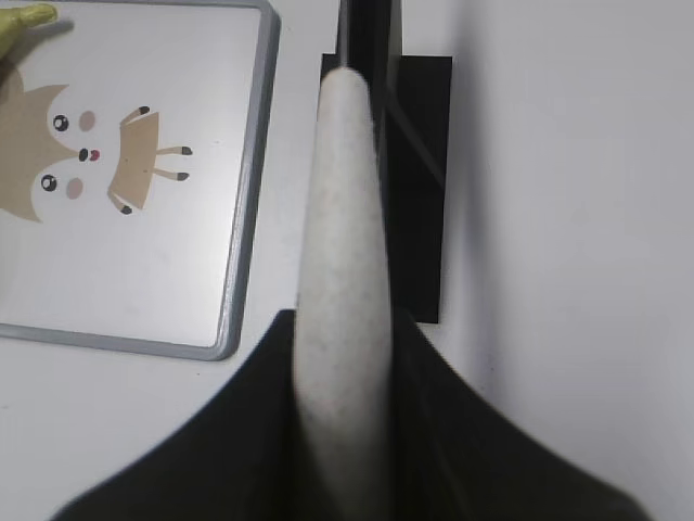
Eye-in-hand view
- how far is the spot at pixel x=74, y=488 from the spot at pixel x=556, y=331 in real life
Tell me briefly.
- Best guess: 27.9 cm.
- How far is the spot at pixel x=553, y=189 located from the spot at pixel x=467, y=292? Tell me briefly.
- ~7.4 cm
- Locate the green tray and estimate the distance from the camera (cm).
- This image doesn't seem to have a green tray in it.
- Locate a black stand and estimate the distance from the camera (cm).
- x=418, y=163, 26.1 cm
